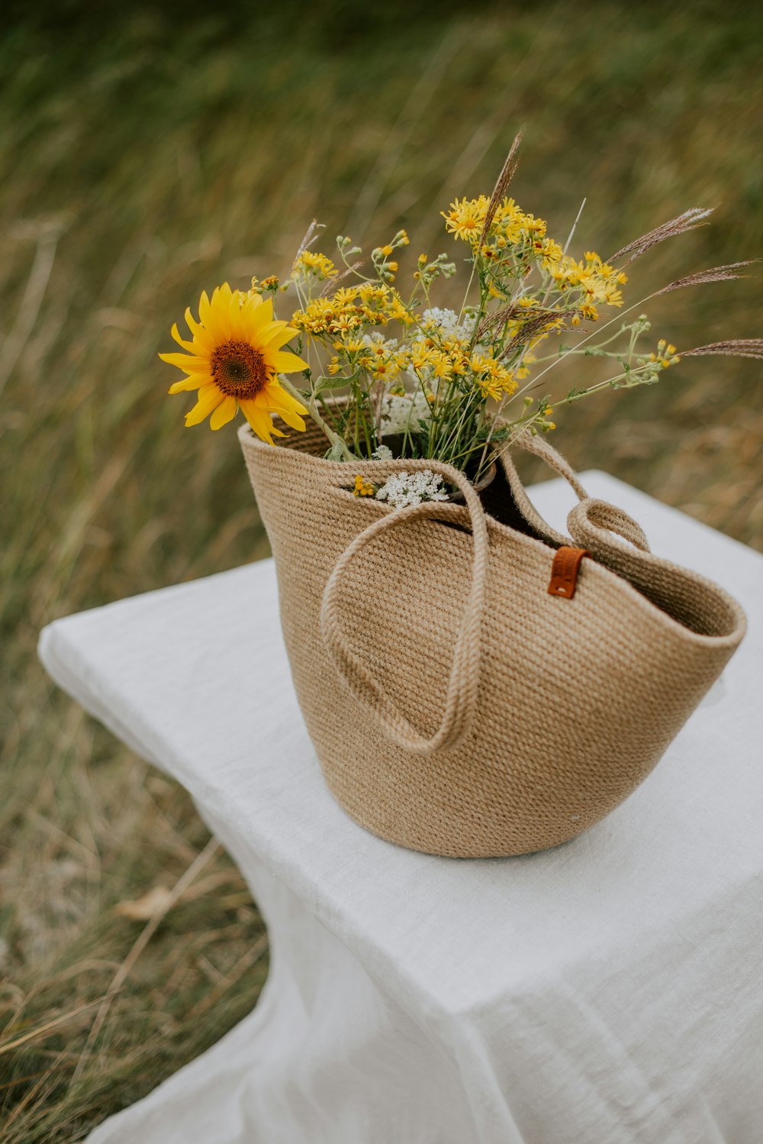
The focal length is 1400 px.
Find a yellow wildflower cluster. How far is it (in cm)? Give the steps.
Pixel: (352, 310)
Edges: (292, 321), (404, 302)
Size in the image = √((404 - 292)² + (321 - 302)²) = 114 px
Real size ≈ 7.8 cm
Depth = focal length × real size / size in the image = 1400 × 7.8 / 114 = 95.8 cm
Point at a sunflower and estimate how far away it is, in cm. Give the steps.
Pixel: (238, 363)
Edges: (204, 293), (271, 444)
Size in the image = √((271 - 204)² + (444 - 293)²) = 165 px
Real size ≈ 11.1 cm
Depth = focal length × real size / size in the image = 1400 × 11.1 / 165 = 94.2 cm
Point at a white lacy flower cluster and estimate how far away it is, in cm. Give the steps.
Pixel: (411, 489)
Edges: (376, 493), (441, 484)
Size in the image = √((441 - 376)² + (493 - 484)²) = 66 px
Real size ≈ 4.6 cm
Depth = focal length × real size / size in the image = 1400 × 4.6 / 66 = 97.6 cm
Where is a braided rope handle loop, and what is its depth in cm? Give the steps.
Pixel: (466, 631)
Edges: (407, 748), (432, 460)
Size in the image = √((432 - 407)² + (748 - 460)²) = 289 px
Real size ≈ 19.6 cm
Depth = focal length × real size / size in the image = 1400 × 19.6 / 289 = 94.9 cm
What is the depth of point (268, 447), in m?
1.027
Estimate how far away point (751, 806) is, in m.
1.061
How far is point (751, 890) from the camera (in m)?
0.999
